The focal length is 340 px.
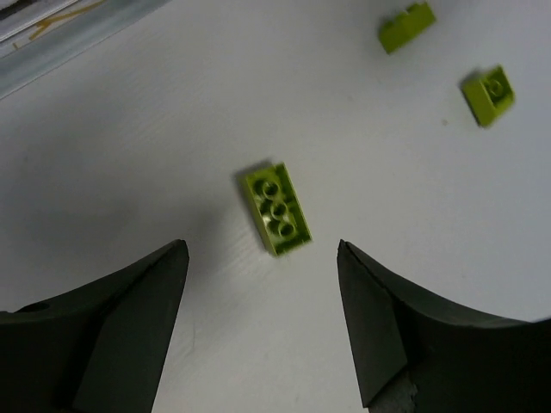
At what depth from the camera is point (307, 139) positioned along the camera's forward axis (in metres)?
0.270

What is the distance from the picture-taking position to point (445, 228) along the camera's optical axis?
0.317 metres

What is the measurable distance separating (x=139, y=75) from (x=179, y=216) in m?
0.100

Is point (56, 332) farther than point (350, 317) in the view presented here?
No

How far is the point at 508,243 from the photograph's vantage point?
344 millimetres

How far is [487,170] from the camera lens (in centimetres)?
33.1

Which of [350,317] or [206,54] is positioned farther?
[206,54]

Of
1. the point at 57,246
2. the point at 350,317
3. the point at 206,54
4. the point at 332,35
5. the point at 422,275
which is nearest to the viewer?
the point at 350,317

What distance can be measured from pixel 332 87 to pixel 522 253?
269 millimetres

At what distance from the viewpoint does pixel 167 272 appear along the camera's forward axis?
0.125 meters

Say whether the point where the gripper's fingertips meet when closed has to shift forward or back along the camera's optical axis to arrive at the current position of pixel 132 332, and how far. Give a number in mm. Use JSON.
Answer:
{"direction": "back", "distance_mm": 55}

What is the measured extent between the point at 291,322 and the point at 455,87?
263 millimetres

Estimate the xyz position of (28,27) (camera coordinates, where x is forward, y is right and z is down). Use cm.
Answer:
(20.9, -15.5, -11.5)

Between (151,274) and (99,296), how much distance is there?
0.024 metres

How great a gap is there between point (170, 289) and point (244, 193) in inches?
5.14

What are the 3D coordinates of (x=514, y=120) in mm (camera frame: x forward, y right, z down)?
(339, 243, -92)

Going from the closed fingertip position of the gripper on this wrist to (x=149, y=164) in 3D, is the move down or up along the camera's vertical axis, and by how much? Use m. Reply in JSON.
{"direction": "up", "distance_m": 0.049}

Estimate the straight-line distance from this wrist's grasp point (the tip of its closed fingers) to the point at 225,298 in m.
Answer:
0.120

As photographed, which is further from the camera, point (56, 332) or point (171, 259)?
point (171, 259)

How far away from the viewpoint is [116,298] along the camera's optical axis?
8.6 cm

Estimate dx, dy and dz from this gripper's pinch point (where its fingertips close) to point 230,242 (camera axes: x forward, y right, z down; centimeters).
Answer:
(10.4, -2.8, 0.6)

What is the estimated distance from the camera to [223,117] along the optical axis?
9.77 inches

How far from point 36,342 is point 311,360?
0.834 ft

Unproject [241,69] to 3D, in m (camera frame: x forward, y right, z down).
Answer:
(0.251, -0.026, -0.106)

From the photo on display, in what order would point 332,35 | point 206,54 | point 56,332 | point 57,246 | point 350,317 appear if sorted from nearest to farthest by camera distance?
point 56,332 → point 350,317 → point 57,246 → point 206,54 → point 332,35

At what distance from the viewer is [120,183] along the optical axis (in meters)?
0.228

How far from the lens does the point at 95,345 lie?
0.076 meters
